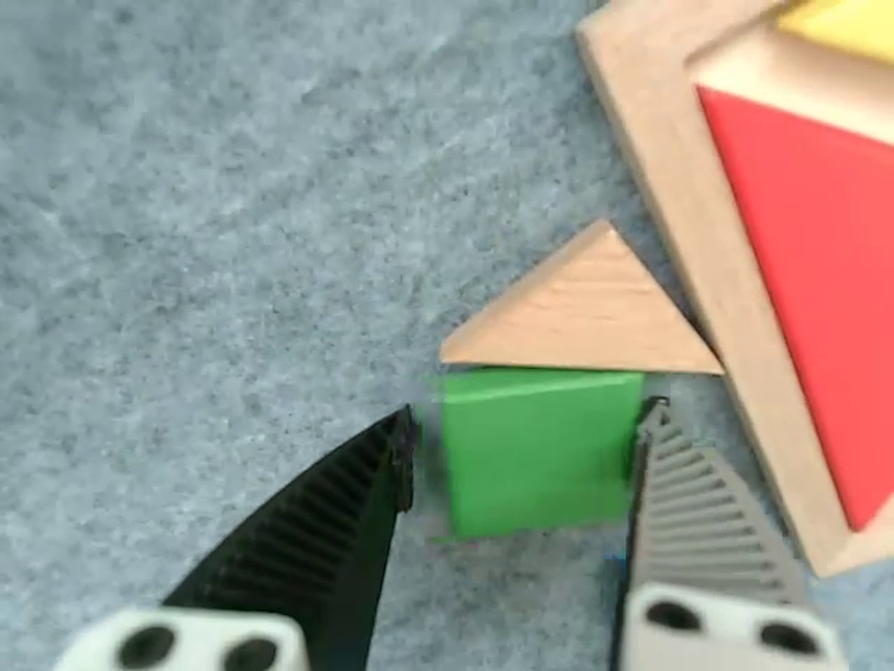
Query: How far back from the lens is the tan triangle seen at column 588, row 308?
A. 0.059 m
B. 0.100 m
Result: B. 0.100 m
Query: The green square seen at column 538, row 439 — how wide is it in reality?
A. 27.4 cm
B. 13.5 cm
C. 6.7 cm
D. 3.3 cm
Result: D. 3.3 cm
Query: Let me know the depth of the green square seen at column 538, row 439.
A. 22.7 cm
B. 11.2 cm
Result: B. 11.2 cm
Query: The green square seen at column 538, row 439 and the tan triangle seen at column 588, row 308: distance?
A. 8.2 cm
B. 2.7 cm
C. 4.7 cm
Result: B. 2.7 cm
